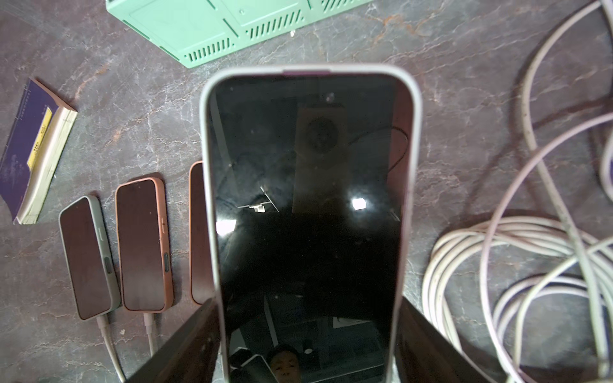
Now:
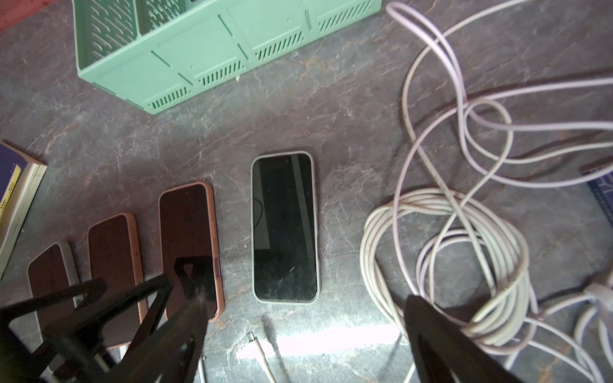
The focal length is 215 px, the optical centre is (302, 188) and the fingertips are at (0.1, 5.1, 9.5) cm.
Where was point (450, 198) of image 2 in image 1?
[576, 240]
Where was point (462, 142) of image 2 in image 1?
[605, 164]
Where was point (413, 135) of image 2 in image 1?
[534, 143]
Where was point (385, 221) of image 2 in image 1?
[467, 247]
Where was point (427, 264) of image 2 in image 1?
[514, 310]
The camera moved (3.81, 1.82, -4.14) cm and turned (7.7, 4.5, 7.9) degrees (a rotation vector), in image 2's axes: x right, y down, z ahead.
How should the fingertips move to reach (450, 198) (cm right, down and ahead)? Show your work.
Same point in image 1: (576, 240)
Lens distortion: small
With the camera's turn undone = (576, 240) rotated by (-7.7, -4.5, -7.9) degrees = (548, 230)
Disparity in x = 548 - 450 = 98 px
Pixels from centre = 548 - 302 = 246 px
Depth = (focal length * move right - pixels from centre * move ahead) / disparity = (215 * 3.81 - 246 * (-4.14)) / 98 = (819.15 - (-1018.44)) / 98 = 1837.59 / 98 = 18.8 cm
Right of the camera = (x - centre x) * depth / focal length = (450 - 302) * 18.8 / 215 = 12.9 cm
Down from the camera = (y - centre y) * depth / focal length = (198 - 188) * 18.8 / 215 = 0.9 cm
Offset = (right, down, depth) - fingertips = (12.9, 0.9, 18.8) - (0.1, 5.1, 9.5) = (12.8, -4.2, 9.3) cm
Would closing now pinch that exact spot? no
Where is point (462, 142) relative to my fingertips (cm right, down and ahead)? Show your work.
Same point in image 1: (605, 164)
Lens distortion: small
With the camera's turn undone = (605, 164) rotated by (-7.7, -4.5, -7.9) degrees = (552, 158)
Disparity in x = 552 - 462 = 90 px
Pixels from centre = 552 - 302 = 250 px
Depth = (focal length * move right - pixels from centre * move ahead) / disparity = (215 * 3.81 - 250 * (-4.14)) / 90 = (819.15 - (-1035)) / 90 = 1854.15 / 90 = 20.6 cm
Right of the camera: about 15.4 cm
Down from the camera: about -4.1 cm
Offset = (right, down, depth) - fingertips = (15.4, -4.1, 20.6) - (0.1, 5.1, 9.5) = (15.3, -9.2, 11.1) cm
Would closing now pinch that exact spot? no
